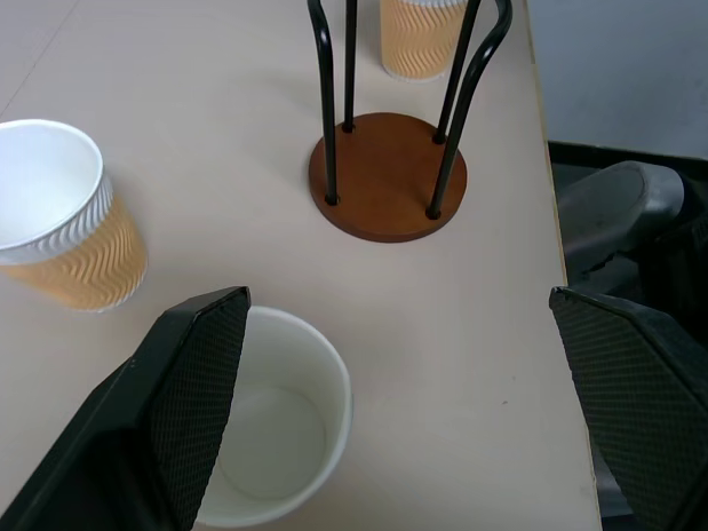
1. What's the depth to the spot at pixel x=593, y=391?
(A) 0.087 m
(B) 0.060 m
(A) 0.087 m
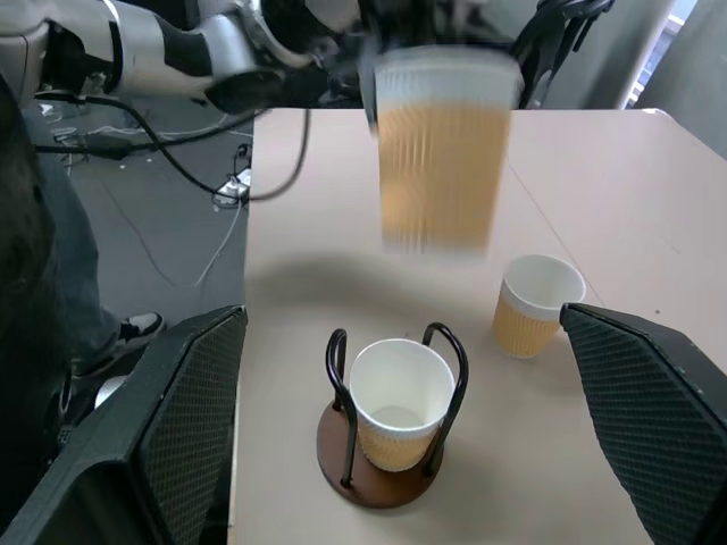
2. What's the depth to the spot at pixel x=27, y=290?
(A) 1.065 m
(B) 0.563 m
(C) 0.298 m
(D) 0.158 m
(C) 0.298 m
